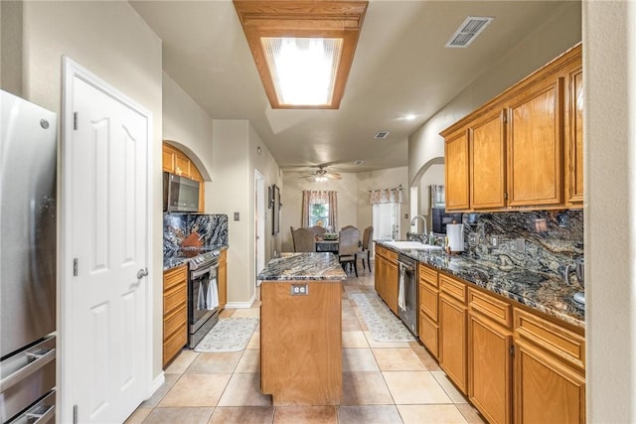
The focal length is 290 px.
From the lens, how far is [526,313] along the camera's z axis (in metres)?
1.40

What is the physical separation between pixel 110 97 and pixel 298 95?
4.59 feet

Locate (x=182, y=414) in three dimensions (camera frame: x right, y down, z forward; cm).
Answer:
(-89, 133, 188)

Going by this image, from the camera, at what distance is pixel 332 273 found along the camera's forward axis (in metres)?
1.97

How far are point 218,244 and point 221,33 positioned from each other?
2.62 metres

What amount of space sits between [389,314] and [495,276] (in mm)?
2173

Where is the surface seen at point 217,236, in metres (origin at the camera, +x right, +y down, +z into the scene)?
(-1.38, 0.34, 3.96)

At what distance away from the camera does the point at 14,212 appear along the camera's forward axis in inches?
41.8

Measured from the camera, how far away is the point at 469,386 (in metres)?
1.90

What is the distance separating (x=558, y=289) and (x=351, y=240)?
4570 millimetres

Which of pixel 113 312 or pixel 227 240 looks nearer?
pixel 113 312

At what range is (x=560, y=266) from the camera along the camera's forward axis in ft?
6.06

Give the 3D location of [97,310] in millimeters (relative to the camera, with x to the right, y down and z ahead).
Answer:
(-1191, 532, 1561)

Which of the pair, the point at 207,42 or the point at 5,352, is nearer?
the point at 5,352

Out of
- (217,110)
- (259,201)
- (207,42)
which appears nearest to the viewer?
(207,42)

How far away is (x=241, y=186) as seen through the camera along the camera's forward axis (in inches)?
159

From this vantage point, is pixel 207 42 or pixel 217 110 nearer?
pixel 207 42

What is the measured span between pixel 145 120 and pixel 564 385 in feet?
8.87

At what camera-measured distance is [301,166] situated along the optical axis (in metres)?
7.64

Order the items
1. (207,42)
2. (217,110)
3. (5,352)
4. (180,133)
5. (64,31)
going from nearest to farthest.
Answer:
1. (5,352)
2. (64,31)
3. (207,42)
4. (180,133)
5. (217,110)

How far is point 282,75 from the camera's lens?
7.28ft

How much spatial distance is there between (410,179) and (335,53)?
3149 millimetres

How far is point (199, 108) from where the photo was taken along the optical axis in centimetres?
350
